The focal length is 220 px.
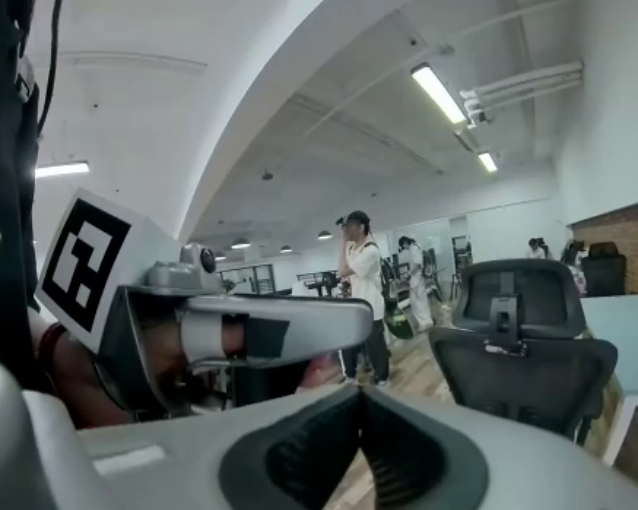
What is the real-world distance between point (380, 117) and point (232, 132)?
281.7cm

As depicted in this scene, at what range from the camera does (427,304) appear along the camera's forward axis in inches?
124.80

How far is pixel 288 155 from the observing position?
4025 mm

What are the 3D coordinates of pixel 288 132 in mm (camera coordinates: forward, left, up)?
(3357, 532, 1943)

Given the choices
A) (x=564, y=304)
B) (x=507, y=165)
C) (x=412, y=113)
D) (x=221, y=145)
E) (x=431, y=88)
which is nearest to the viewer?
(x=564, y=304)

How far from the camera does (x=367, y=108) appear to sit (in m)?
2.997

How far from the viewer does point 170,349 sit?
10.3 centimetres

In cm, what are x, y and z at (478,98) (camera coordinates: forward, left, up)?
(172.1, -158.9, 174.0)

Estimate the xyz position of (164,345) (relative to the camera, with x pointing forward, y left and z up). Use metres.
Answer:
(0.103, 0.084, -0.045)

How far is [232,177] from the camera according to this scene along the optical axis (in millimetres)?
4420

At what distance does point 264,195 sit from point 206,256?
5621 mm

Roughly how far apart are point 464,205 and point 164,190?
639.6 cm

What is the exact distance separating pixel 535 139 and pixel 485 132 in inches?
51.69

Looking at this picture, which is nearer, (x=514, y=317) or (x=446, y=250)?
(x=514, y=317)

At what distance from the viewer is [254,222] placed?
6597 mm

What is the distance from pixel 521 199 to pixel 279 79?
6044 millimetres

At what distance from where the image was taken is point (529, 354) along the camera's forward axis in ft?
1.043

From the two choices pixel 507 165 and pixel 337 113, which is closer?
pixel 337 113

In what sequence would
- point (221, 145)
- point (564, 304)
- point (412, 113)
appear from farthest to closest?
point (412, 113) → point (221, 145) → point (564, 304)

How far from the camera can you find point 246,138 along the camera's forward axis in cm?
141.5

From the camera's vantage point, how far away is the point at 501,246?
4.519 metres

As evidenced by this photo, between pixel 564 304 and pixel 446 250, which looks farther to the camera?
pixel 446 250

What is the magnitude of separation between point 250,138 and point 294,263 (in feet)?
16.962
